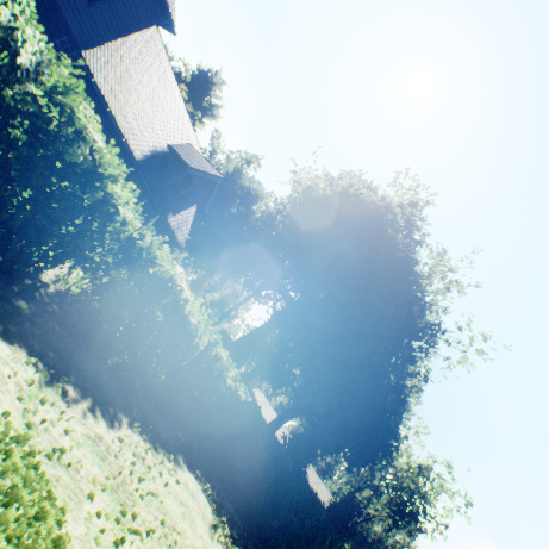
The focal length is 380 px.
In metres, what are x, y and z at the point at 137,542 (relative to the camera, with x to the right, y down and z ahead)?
(-1.87, 3.64, 5.73)

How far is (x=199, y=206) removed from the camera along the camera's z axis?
20354mm

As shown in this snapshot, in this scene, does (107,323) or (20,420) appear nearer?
(20,420)

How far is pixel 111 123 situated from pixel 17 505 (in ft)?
47.4

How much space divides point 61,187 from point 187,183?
1587 centimetres

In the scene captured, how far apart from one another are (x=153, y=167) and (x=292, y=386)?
48.0 meters

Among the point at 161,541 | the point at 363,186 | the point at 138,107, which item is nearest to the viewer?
the point at 161,541

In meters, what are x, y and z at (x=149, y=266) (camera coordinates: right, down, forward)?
(-2.54, -0.22, 7.88)

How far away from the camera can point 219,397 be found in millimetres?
13056

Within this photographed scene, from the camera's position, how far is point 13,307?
5709 mm

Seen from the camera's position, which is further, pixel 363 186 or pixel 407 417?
pixel 407 417

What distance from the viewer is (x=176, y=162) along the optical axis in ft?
62.4

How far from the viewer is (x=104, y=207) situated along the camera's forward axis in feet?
19.2

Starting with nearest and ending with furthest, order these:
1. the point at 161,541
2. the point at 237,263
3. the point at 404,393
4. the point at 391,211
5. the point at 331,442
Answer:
1. the point at 161,541
2. the point at 391,211
3. the point at 404,393
4. the point at 237,263
5. the point at 331,442

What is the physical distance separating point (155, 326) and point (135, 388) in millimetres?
1676

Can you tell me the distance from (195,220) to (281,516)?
5575cm

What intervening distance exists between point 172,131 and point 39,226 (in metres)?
15.3

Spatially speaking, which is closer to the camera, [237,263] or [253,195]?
[237,263]

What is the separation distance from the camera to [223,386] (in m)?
12.4

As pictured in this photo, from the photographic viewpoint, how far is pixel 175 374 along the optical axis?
10.8 meters

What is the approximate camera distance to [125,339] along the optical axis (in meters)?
8.55

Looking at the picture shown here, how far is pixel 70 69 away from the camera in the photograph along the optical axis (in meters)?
5.21

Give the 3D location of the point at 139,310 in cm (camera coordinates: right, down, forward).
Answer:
(-289, 72, 846)
